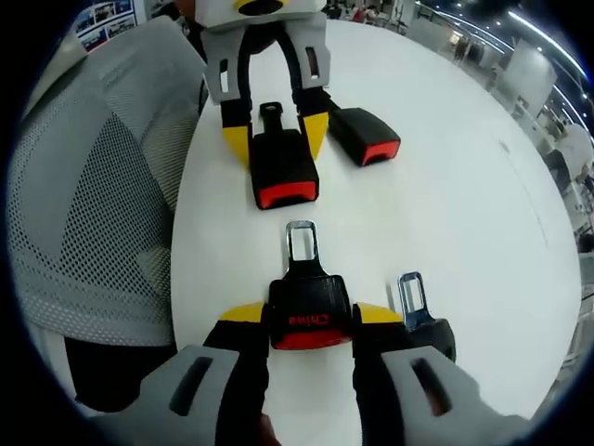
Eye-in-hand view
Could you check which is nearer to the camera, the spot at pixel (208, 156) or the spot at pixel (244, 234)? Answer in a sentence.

Between the spot at pixel (244, 234) and the spot at pixel (208, 156), the nearer to the camera turns out to be the spot at pixel (244, 234).

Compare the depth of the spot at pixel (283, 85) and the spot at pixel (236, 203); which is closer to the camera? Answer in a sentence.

Of the spot at pixel (283, 85) and the spot at pixel (236, 203), the camera is closer to the spot at pixel (236, 203).

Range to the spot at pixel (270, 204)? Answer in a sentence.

From where the picture was taken, the spot at pixel (270, 204) is about 15.4 cm away.

